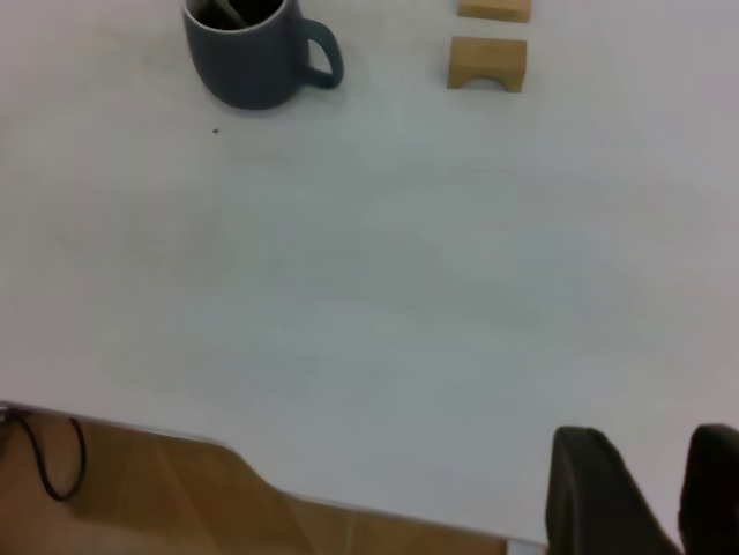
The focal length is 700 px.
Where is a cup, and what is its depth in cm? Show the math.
Location: (246, 61)
Opposite edges: (191, 55), (342, 55)
Size in the image = 342 − 191 = 151 px
True size ≈ 11.2 cm
Depth = focal length × true size ÷ size in the image = 700 × 11.2 ÷ 151 = 51.9 cm
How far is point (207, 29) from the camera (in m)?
0.491
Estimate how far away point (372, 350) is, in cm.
48.3
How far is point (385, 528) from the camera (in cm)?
97.5
